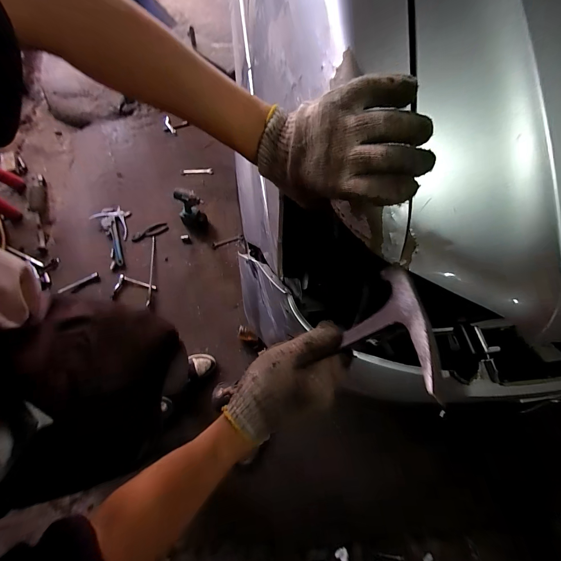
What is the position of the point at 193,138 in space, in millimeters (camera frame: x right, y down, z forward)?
(-582, -948, 1874)

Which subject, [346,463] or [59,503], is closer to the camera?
[59,503]

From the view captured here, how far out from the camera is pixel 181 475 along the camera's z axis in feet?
0.902

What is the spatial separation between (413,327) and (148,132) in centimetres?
217.7

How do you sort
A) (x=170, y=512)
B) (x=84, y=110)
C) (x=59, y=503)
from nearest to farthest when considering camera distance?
1. (x=170, y=512)
2. (x=59, y=503)
3. (x=84, y=110)

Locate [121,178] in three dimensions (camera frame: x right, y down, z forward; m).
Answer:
(-0.970, -0.625, 1.720)

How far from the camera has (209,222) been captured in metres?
1.668

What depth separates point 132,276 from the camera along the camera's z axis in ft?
5.047

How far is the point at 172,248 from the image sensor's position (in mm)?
1592

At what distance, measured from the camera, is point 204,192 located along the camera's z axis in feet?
6.055

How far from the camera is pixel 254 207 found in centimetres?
67.8

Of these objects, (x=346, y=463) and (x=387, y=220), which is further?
(x=346, y=463)

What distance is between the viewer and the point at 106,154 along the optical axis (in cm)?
181.8

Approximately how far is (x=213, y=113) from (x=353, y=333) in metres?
0.259

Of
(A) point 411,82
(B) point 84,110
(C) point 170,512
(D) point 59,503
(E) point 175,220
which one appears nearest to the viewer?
(A) point 411,82

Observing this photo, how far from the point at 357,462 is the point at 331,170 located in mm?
1871

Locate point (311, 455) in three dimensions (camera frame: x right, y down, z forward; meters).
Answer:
(0.189, 1.085, 1.739)

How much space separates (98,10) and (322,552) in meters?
1.817

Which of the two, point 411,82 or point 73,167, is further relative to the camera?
point 73,167

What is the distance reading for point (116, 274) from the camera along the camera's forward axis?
60.23 inches

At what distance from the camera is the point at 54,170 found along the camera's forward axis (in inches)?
70.23

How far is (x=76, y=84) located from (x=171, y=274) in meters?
1.467

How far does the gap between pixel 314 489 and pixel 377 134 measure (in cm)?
184.1
